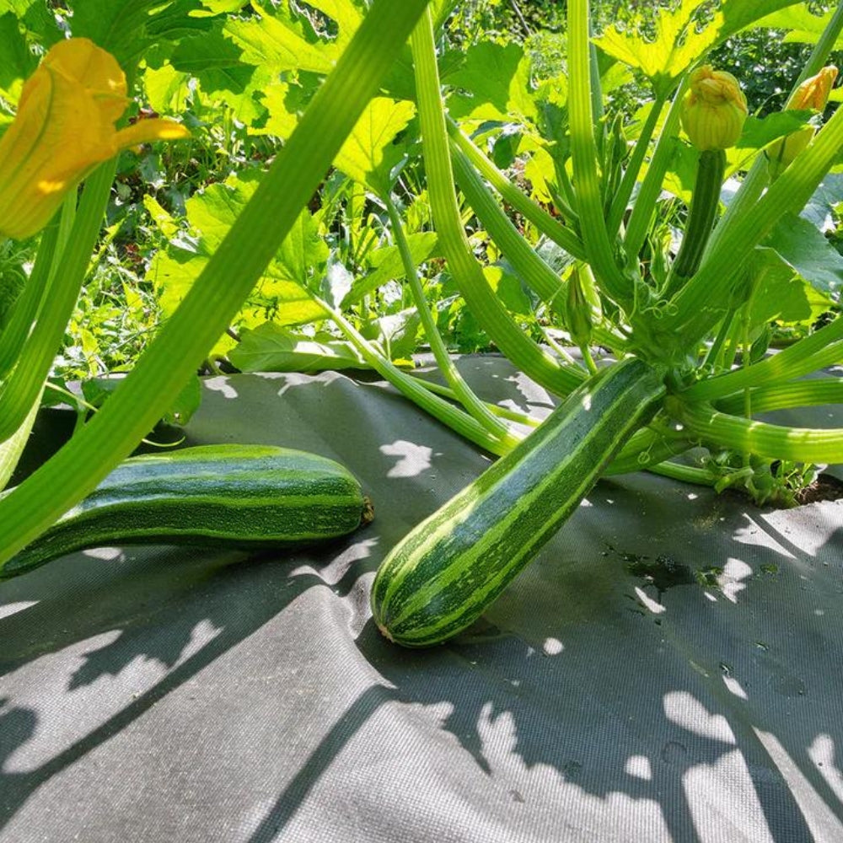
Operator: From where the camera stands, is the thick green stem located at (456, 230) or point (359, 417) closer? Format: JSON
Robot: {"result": "thick green stem located at (456, 230)"}
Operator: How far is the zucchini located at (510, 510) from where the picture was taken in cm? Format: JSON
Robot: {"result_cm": 94.1}
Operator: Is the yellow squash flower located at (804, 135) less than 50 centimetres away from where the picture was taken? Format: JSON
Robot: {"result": false}
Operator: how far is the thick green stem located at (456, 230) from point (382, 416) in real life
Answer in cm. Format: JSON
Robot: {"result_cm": 24.5}
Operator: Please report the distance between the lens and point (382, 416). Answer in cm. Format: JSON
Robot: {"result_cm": 122.2}
